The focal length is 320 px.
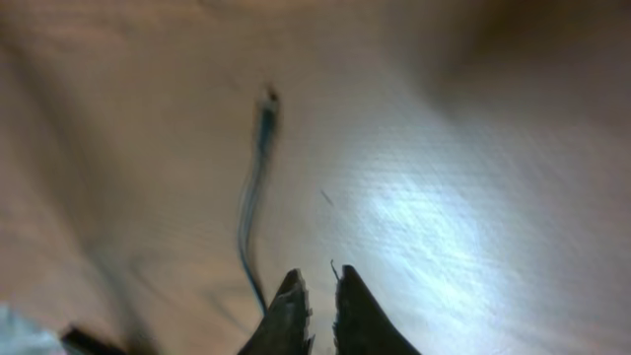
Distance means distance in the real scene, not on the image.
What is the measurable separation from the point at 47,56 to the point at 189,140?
166 mm

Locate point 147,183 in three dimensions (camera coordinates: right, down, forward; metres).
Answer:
(-0.138, 0.007, 0.266)

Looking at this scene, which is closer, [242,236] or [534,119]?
[534,119]

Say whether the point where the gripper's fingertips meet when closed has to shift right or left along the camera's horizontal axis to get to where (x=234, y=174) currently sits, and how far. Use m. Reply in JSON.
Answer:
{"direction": "left", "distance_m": 0.053}

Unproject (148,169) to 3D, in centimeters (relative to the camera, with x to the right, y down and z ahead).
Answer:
(-13.4, -0.5, 25.9)

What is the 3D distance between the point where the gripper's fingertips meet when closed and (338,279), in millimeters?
116

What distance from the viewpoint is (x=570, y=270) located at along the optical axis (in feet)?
0.462

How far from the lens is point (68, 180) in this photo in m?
0.331

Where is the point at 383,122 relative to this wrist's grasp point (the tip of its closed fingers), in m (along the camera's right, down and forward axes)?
(0.035, -0.061, 0.062)

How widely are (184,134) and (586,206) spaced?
22.7cm

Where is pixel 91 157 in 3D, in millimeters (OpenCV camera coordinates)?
(-205, -17, 294)

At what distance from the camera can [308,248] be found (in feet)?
0.682

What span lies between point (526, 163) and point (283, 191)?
0.129 m

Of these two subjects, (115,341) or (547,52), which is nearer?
(547,52)

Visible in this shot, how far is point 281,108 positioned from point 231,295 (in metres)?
0.169

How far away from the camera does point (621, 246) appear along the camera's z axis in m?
0.129

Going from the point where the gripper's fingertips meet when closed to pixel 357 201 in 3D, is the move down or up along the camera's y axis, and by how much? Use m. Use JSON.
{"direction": "up", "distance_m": 0.020}

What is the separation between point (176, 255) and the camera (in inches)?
11.16

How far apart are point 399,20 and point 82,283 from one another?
48.2 centimetres

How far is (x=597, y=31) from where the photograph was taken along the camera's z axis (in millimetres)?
111

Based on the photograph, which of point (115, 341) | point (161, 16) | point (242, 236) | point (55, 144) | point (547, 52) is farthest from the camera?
point (115, 341)

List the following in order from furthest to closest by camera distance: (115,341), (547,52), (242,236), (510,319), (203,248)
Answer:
(115,341), (203,248), (242,236), (510,319), (547,52)

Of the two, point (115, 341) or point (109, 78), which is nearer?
point (109, 78)

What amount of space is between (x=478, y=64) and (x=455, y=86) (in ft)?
0.039

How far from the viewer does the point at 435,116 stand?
5.71 inches

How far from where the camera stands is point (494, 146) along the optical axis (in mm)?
138

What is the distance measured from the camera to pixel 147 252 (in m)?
0.306
